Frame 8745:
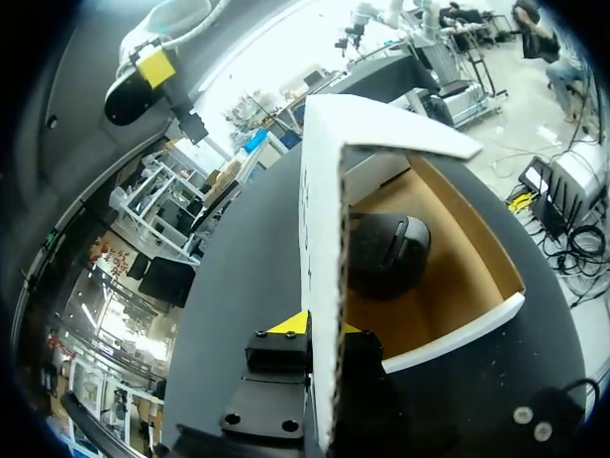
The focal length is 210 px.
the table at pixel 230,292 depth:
0.4 m.
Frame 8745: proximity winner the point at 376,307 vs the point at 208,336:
The point at 376,307.
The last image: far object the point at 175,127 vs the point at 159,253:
The point at 175,127.
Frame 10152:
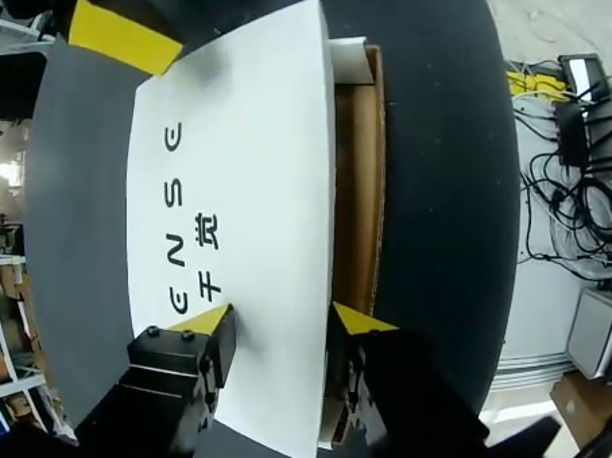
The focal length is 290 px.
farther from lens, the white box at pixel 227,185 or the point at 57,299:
The point at 57,299.
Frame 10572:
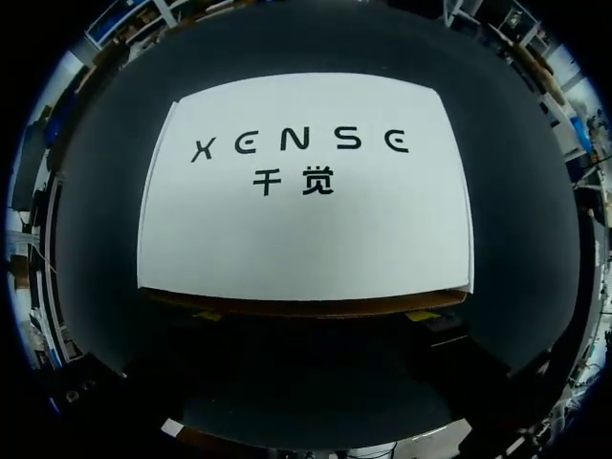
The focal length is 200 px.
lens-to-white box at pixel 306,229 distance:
0.1 m.
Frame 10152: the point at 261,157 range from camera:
0.1 m.
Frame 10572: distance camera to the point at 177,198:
0.1 m.
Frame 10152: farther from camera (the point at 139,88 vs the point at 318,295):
The point at 139,88.
